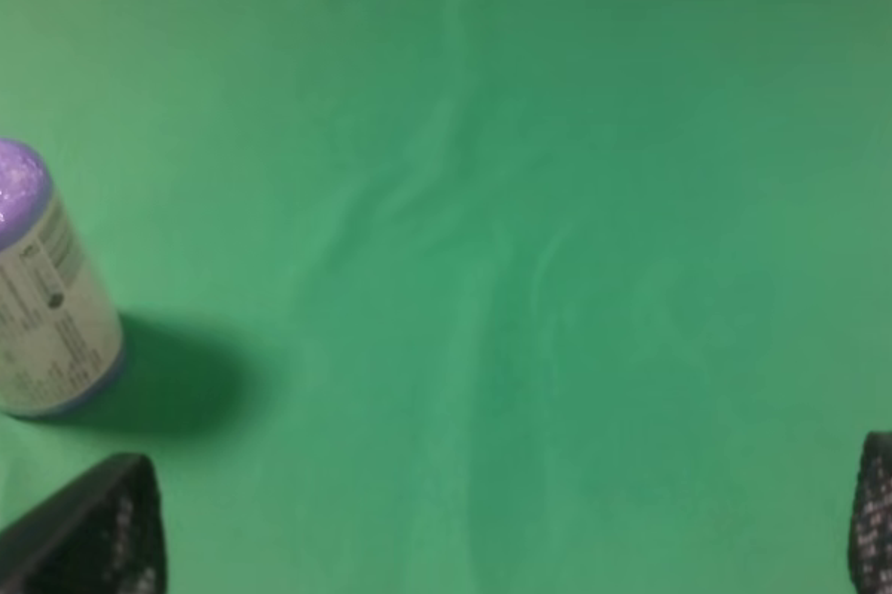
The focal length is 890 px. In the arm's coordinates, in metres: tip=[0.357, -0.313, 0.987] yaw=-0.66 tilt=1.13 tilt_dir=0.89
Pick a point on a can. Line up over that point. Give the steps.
Can: at (42, 291)
Spot straight below the gripper: below the image
Error right in the image ≈ -0.159 m
Error up in the image ≈ 0.167 m
Image right, in the arm's axes = (cos(yaw), sin(yaw)) = (cos(-0.66), sin(-0.66)) = (0.790, -0.613)
Image up, in the arm's axes = (-sin(yaw), cos(yaw)) = (0.613, 0.790)
Move = error right × image right + error up × image up = -0.159 × (0.790, -0.613) + 0.167 × (0.613, 0.790) = (-0.023, 0.229) m
Target = tip + move = (0.357, -0.313) + (-0.023, 0.229) = (0.334, -0.084) m
Length of the move = √((-0.023)² + 0.229²) = 0.230 m
Already lined up (within 0.02 m)? 0.230 ≥ 0.02, so no
